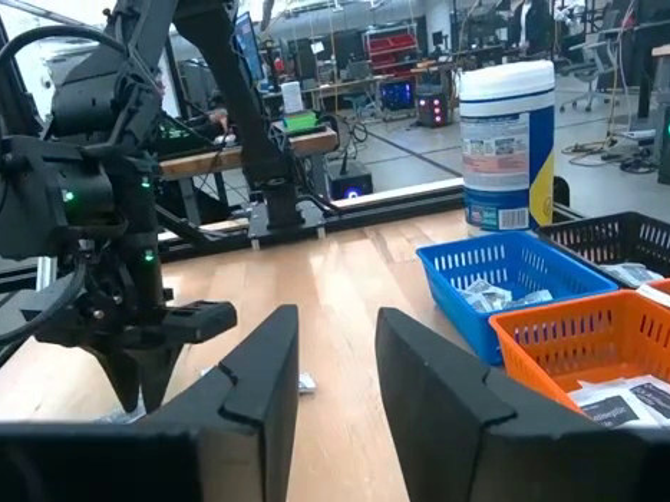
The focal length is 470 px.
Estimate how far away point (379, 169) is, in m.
3.40
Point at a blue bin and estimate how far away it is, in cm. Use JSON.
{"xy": [507, 258], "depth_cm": 50.5}
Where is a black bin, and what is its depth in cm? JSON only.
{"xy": [621, 237], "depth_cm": 50.5}
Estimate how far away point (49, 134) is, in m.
0.37
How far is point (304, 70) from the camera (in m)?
4.27
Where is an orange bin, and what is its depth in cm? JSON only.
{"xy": [603, 337], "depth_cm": 36.3}
